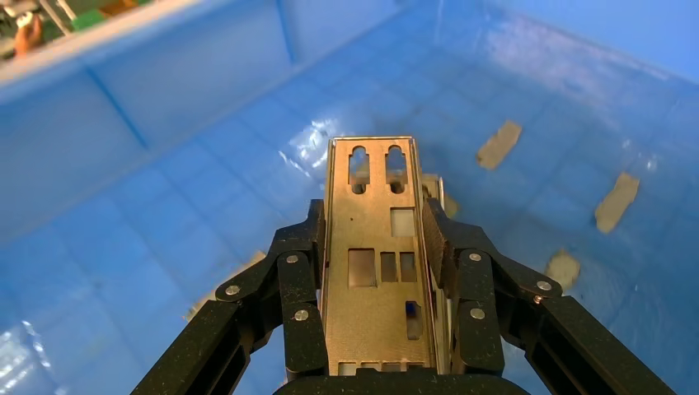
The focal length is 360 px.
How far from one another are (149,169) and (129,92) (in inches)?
2.68

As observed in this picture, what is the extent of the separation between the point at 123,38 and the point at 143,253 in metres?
0.153

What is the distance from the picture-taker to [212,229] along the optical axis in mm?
268

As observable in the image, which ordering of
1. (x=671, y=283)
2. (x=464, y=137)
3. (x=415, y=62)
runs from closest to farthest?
1. (x=671, y=283)
2. (x=464, y=137)
3. (x=415, y=62)

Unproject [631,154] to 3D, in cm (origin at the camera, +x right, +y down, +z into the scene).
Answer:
(23.0, -3.9, 29.0)

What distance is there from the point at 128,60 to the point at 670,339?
394mm

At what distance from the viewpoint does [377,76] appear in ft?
1.217

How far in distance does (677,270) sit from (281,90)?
0.350m

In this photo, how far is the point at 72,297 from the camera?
0.242 m

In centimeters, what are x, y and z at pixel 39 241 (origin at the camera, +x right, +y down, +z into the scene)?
(-23.8, 3.0, 27.1)

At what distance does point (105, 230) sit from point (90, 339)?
3.36 inches

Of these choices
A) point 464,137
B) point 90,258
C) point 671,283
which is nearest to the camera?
point 671,283

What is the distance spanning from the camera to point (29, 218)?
0.275m

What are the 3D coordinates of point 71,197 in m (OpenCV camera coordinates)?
(-0.222, -0.003, 0.283)

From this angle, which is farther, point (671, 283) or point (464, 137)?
point (464, 137)

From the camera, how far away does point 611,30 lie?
0.356 m

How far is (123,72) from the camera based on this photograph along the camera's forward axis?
0.855 ft

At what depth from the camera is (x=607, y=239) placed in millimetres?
246

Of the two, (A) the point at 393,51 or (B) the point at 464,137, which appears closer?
(B) the point at 464,137

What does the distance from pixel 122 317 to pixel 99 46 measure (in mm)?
183

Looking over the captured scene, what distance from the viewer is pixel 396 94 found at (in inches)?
13.87

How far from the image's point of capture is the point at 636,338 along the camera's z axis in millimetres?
206

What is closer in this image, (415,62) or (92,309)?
(92,309)
